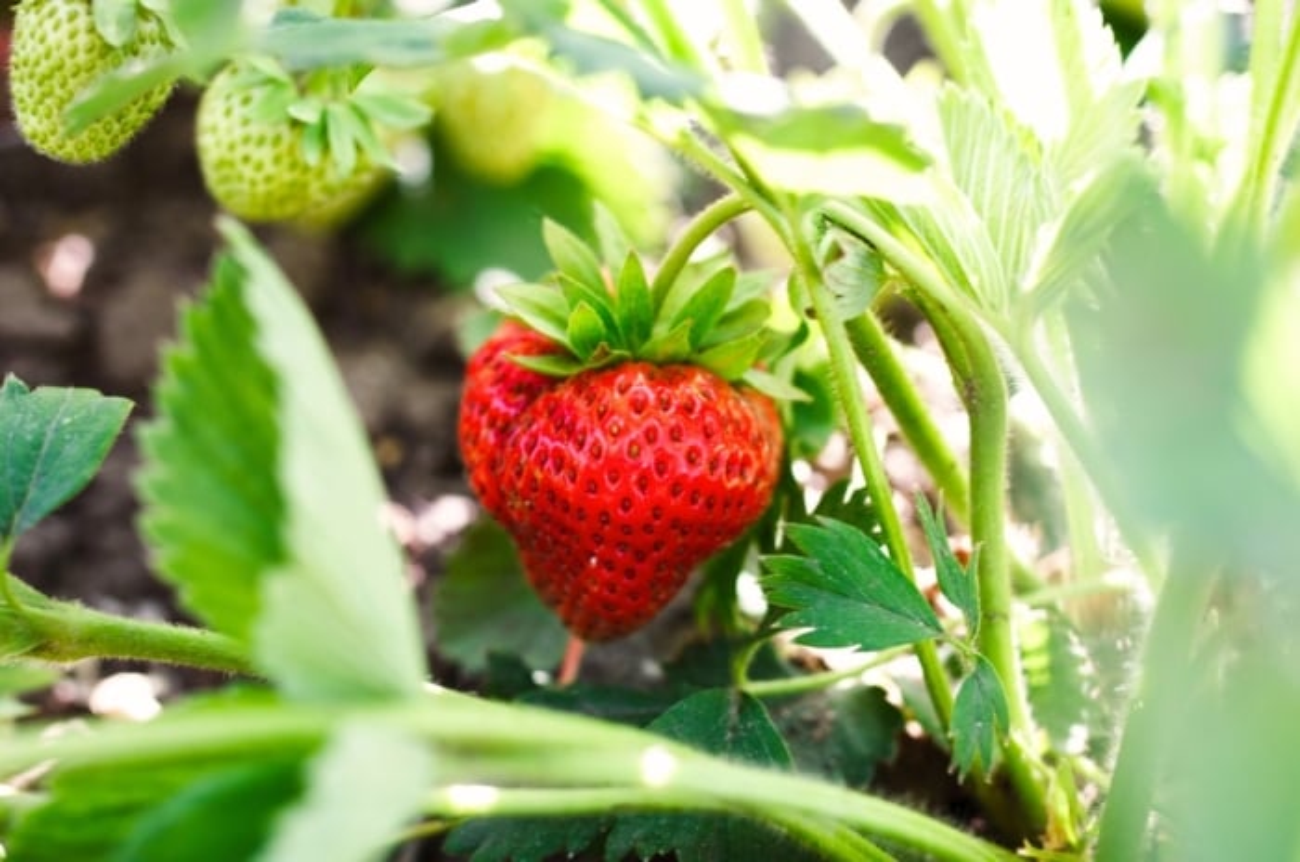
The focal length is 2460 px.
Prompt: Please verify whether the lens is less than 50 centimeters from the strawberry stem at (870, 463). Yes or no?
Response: Yes.

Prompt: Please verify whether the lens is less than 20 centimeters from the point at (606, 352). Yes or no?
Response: No.

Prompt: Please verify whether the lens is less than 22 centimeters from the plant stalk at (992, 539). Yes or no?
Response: No.

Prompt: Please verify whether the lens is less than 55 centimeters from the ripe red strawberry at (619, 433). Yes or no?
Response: Yes.

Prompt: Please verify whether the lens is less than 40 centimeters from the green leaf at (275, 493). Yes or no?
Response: Yes.

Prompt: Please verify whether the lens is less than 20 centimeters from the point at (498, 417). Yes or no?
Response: No.

